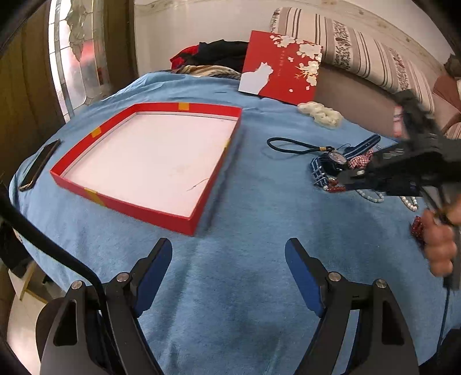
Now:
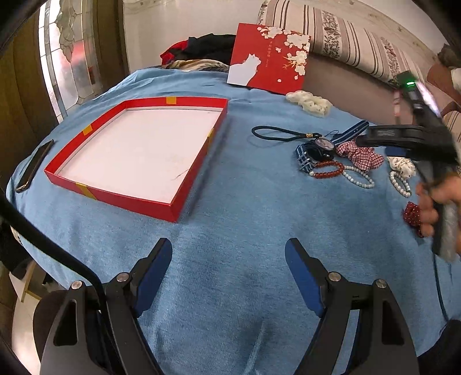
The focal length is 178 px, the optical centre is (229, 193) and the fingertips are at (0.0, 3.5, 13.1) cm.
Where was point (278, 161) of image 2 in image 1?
[293, 175]
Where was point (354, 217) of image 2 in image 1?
[365, 231]
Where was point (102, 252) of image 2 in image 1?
[112, 264]
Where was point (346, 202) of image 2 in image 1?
[357, 217]
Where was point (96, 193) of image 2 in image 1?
[106, 201]
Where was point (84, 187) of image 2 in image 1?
[93, 193]
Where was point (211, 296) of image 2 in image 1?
[230, 312]
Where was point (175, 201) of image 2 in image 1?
[194, 215]
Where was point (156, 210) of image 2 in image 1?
[172, 223]
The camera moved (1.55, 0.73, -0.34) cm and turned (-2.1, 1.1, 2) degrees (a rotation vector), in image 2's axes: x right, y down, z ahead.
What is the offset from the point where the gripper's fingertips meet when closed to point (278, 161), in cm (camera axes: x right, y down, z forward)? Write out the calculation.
Same point in image 1: (293, 175)
Lens distortion: too large to triangulate
Depth by eye ≈ 24.3 cm
Right of the camera ≈ 7.0 cm
Down from the camera ≈ -4.4 cm
Offset = (right, down, depth) − fingertips = (7.0, -4.4, 24.3) − (0.0, 3.5, 13.1) = (7.0, -7.9, 11.2) cm
Between the fingers? no
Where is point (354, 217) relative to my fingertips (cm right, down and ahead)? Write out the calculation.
Same point in image 1: (365, 231)
Lens distortion: too large to triangulate
Depth by eye ≈ 18.5 cm
Right of the camera ≈ 16.2 cm
Down from the camera ≈ 3.1 cm
Offset = (right, down, depth) − fingertips = (16.2, 3.1, 18.5) − (0.0, 3.5, 13.1) = (16.2, -0.4, 5.4) cm
Between the fingers? no
